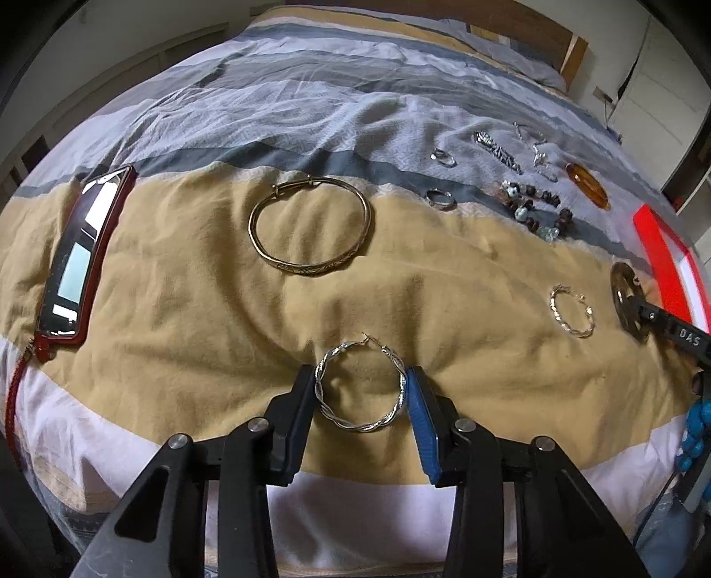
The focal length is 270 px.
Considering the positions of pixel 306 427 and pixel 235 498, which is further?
pixel 306 427

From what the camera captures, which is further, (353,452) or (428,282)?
(428,282)

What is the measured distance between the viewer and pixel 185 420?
0.296ft

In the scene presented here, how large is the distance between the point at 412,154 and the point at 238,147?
0.433 feet

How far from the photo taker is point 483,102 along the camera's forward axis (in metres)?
0.303

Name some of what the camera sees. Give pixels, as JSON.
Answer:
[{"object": "gold bangle", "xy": [309, 231]}, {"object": "twisted silver hoop earring", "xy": [360, 387]}, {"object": "red case", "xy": [82, 258]}]

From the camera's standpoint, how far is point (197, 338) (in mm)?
106

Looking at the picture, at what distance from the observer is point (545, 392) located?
10.6cm

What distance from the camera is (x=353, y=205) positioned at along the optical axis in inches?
6.03

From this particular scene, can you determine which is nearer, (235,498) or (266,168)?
(235,498)

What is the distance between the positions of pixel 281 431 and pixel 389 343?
0.060 metres

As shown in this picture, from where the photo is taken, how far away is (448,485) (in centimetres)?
6.0

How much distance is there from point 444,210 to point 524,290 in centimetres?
7.0

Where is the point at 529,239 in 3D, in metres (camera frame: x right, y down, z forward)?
(0.118, -0.044, 0.163)

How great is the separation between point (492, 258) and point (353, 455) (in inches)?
5.00

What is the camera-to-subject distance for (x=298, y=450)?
0.233 ft

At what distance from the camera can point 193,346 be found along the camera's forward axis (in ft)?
0.344

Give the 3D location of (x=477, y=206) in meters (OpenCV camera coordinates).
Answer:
(0.081, -0.067, 0.170)
